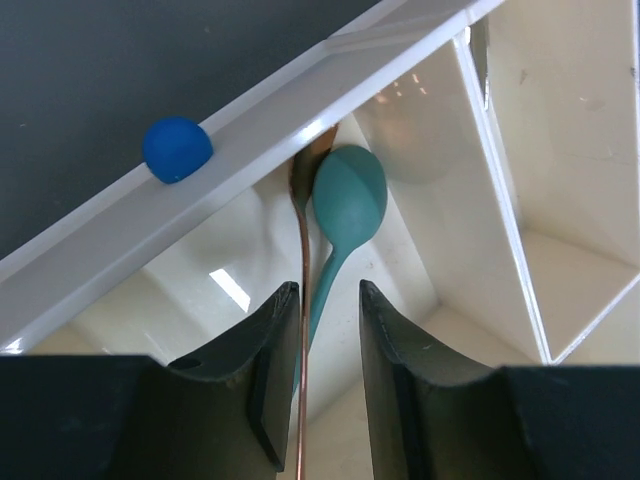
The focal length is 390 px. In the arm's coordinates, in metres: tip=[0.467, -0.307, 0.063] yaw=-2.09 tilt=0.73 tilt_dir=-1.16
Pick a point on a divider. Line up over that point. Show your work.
Divider: pixel (505, 215)
Where the gripper would land: (292, 262)
Offset right in the picture: about 0.052 m
Offset up in the picture: about 0.031 m
Picture right, in the arm's axes = (cos(yaw), sin(yaw)) = (cos(-2.09), sin(-2.09)) = (-0.496, -0.868)
Picture up, in the arm's axes = (-sin(yaw), cos(yaw)) = (0.868, -0.496)
Move = offset right * picture right + offset up * picture up = 0.052 * (-0.496, -0.868) + 0.031 * (0.868, -0.496) = (0.001, -0.061) m
Goal = tip + move = (0.467, -0.307) + (0.001, -0.061) = (0.468, -0.368) m
Distance to move = sqrt(0.001^2 + (-0.061)^2) = 0.061 m
Lined up to begin with (within 0.02 m)? 0.061 >= 0.02, so no
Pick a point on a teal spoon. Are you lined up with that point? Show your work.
Teal spoon: pixel (348, 195)
Where the gripper would land: (292, 262)
Offset right in the picture: about 0.020 m
Offset up in the picture: about 0.031 m
Picture right, in the arm's axes = (cos(yaw), sin(yaw)) = (cos(-2.09), sin(-2.09)) = (-0.496, -0.868)
Picture up, in the arm's axes = (-sin(yaw), cos(yaw)) = (0.868, -0.496)
Move = offset right * picture right + offset up * picture up = 0.020 * (-0.496, -0.868) + 0.031 * (0.868, -0.496) = (0.017, -0.033) m
Goal = tip + move = (0.467, -0.307) + (0.017, -0.033) = (0.484, -0.340) m
Distance to move = sqrt(0.017^2 + (-0.033)^2) = 0.037 m
Lined up (within 0.02 m)? 0.037 >= 0.02, so no
